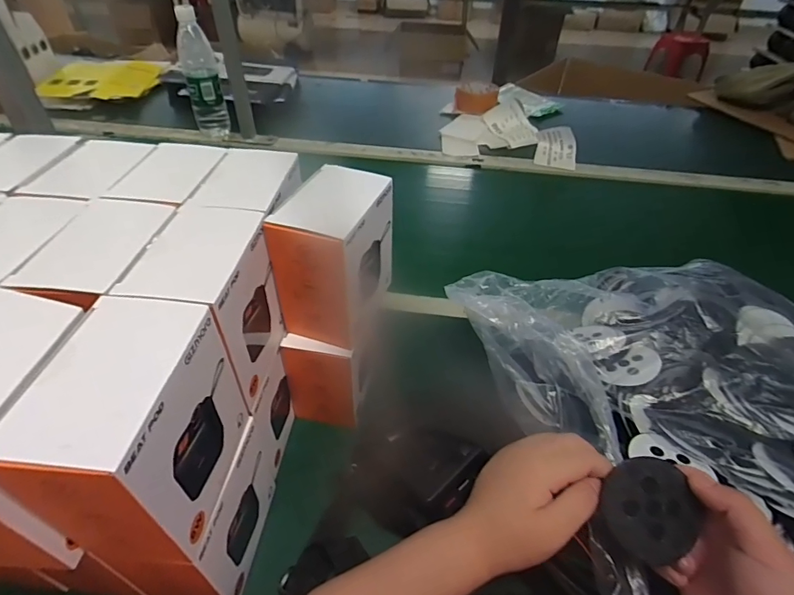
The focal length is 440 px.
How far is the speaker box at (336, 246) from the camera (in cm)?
37.1
